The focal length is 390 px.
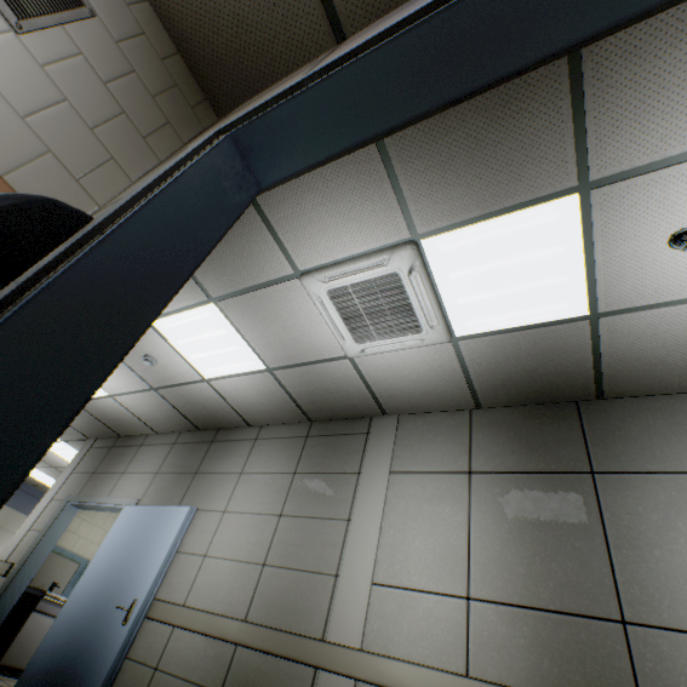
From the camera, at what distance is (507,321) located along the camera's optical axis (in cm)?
309

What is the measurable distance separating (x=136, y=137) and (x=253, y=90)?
0.81m

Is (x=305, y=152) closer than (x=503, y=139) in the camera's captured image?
Yes

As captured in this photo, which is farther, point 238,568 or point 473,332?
point 238,568

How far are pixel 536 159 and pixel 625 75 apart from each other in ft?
1.57

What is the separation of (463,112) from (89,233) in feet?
6.77

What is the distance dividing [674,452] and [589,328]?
1102 mm

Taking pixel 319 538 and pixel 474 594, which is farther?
pixel 319 538

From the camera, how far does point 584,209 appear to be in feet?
7.89

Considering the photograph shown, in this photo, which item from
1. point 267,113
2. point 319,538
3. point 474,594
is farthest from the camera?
point 319,538

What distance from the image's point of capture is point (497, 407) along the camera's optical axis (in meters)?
3.85

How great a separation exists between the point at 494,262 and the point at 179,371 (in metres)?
3.74

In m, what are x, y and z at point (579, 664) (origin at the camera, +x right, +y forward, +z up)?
(1.42, 2.33, -1.94)

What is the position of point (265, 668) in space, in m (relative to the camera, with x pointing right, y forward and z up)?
(-0.63, 3.02, -2.61)

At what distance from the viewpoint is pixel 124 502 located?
526 centimetres

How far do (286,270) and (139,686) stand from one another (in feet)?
12.9

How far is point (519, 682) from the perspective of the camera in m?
2.38

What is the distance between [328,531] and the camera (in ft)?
12.0

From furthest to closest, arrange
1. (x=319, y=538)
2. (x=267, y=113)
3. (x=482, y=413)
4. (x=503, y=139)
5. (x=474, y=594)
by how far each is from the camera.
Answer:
(x=482, y=413) > (x=319, y=538) > (x=474, y=594) > (x=503, y=139) > (x=267, y=113)

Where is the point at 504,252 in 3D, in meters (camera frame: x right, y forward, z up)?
(1.09, 2.70, 0.61)

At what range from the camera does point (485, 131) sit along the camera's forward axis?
222 centimetres

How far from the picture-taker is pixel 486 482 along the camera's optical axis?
3361mm

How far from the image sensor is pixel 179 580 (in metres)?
3.96
